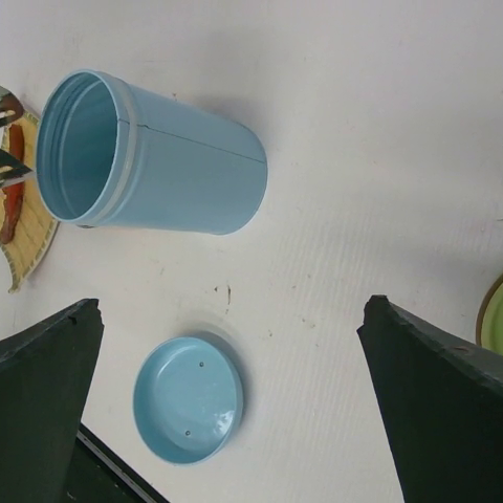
Q1. Starting at the gripper's fingertips, how far do you go along each camera axis (x right, y down, z forward) to get to the blue lid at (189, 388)? Answer in millimeters as x, y, z.
A1. (-42, 109, 285)

Q2. In millimeters, how far is the light-blue cylinder from the fingertips along x, y and z, given camera axes x right, y down, z forward? Positive values mean it lies in that axis's positive direction from the fingertips.
A2. (-53, -77, 144)

